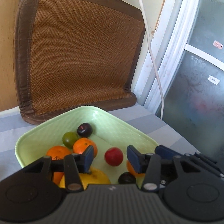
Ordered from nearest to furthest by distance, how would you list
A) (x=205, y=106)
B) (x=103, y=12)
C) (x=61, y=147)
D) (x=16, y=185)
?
(x=16, y=185) < (x=61, y=147) < (x=103, y=12) < (x=205, y=106)

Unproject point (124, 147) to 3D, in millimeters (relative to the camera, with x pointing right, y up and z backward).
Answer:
(23, -65, -229)

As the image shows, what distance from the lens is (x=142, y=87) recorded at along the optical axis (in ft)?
1.676

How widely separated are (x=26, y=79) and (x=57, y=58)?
0.284 feet

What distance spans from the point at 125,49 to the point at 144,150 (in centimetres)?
30.7

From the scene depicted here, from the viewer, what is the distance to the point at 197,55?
32.1 cm

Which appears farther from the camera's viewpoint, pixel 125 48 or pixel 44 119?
pixel 125 48

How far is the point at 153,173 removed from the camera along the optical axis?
0.228 ft

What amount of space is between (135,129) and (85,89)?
215 mm

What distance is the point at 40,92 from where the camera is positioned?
283 millimetres

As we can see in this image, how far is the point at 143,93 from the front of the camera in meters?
0.522

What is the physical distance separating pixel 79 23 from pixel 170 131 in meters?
0.364

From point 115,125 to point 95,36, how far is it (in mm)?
222

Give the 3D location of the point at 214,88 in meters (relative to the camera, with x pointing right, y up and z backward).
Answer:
(0.322, 0.079, -0.302)

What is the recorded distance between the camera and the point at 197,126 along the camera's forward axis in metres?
0.381

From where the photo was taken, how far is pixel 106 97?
0.411 meters

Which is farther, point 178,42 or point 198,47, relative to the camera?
point 178,42

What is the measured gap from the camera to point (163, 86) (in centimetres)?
44.2

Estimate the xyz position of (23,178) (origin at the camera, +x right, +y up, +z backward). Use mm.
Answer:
(-52, -38, -54)

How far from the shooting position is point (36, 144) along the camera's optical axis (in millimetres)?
165

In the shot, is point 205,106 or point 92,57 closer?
point 92,57

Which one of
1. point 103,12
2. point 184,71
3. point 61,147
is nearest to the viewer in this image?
point 61,147

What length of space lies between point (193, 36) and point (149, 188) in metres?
0.471
